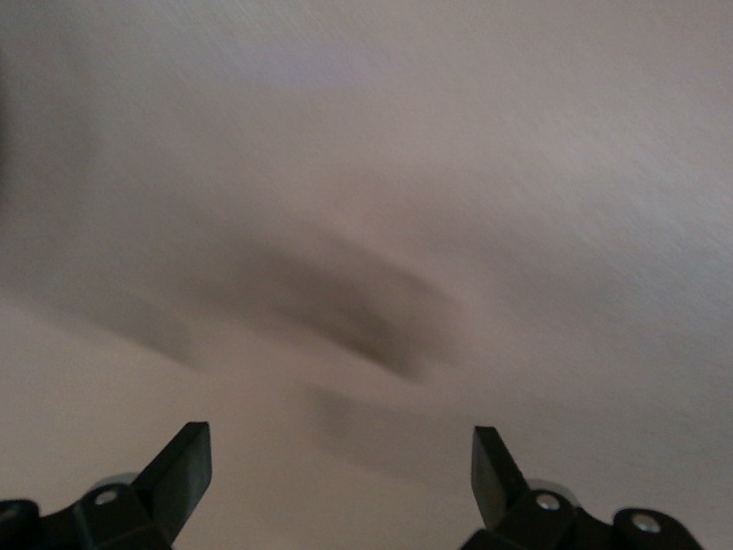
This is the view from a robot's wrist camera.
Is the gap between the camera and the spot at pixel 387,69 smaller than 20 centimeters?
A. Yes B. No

A

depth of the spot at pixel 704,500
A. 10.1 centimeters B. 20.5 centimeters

B

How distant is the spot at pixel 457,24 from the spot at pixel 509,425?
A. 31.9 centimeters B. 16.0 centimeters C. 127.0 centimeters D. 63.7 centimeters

B

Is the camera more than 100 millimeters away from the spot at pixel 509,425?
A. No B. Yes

B

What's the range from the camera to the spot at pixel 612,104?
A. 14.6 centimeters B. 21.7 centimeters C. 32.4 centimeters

A

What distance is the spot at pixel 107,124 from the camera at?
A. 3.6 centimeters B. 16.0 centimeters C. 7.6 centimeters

B

